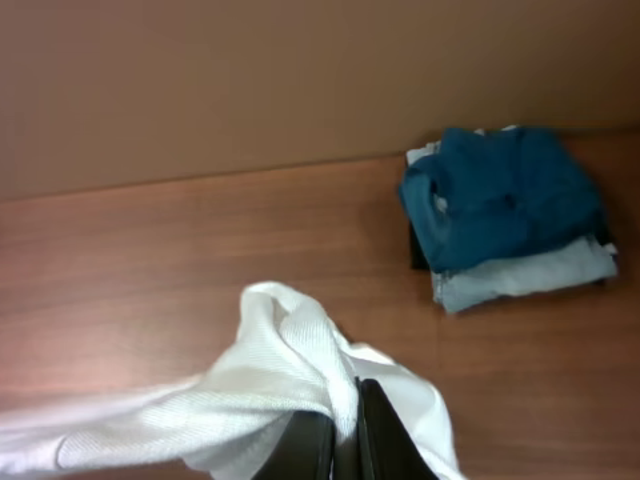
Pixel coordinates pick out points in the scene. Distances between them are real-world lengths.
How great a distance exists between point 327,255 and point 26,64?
0.485 metres

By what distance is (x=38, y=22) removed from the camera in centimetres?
54.3

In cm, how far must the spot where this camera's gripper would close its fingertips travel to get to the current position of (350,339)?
51.9

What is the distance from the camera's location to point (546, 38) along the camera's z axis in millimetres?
543

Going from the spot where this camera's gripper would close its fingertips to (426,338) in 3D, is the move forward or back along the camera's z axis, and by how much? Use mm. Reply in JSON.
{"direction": "forward", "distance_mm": 486}

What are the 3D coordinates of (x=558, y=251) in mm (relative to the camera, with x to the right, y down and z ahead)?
(314, 15, 546)

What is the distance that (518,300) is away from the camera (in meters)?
0.580

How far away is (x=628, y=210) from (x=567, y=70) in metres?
0.230

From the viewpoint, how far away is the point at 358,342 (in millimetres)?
597

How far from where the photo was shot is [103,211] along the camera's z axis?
0.820 m

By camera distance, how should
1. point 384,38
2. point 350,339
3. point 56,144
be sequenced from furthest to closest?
point 56,144, point 350,339, point 384,38

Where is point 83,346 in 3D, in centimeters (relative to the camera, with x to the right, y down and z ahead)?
(-35.8, 16.1, 68.1)

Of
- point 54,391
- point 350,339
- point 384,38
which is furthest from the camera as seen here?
point 54,391

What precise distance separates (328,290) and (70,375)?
1.309 feet

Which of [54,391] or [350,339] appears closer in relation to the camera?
[350,339]

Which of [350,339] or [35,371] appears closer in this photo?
[350,339]

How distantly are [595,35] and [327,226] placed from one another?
46.0cm

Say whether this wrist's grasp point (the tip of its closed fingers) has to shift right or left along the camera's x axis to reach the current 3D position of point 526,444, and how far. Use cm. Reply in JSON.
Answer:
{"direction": "right", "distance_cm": 23.6}

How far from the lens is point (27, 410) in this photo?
2.114 ft

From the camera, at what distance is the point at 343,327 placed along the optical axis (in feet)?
2.008

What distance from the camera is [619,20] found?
1.698 feet

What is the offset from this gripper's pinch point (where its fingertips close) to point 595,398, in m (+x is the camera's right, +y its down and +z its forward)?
(0.329, 0.158, 0.406)

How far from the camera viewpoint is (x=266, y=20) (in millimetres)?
533

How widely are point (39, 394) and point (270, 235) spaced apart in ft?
1.325

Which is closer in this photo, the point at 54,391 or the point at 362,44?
the point at 362,44

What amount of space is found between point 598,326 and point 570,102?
1.124 ft

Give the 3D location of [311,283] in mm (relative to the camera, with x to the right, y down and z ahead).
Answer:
(-11, 66, 659)
